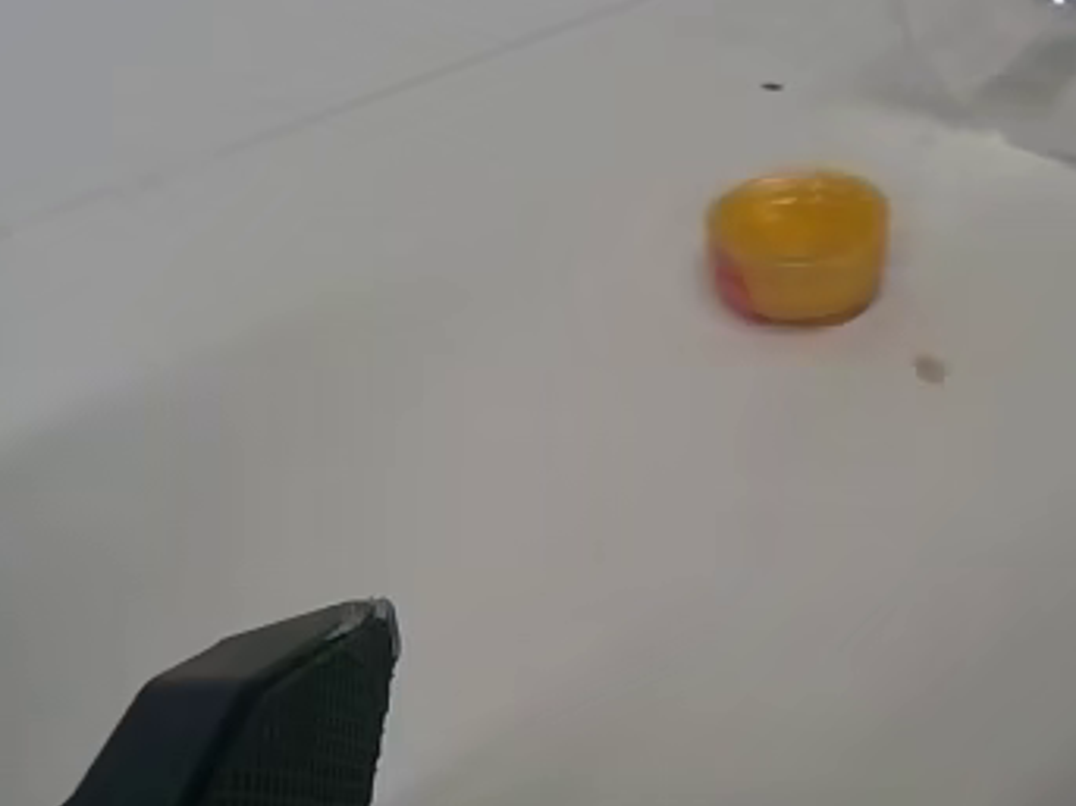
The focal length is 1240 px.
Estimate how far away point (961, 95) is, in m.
0.24
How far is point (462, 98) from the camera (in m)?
0.24
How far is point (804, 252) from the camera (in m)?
0.20
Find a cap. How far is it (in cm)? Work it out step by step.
Position in the image: (798, 249)
Edge pixels: (707, 249), (886, 249)
Apparent size = 886 - 707 = 179 px
True size ≈ 2.8 cm
Depth = focal length * true size / apparent size = 1240 * 2.8 / 179 = 19.4 cm
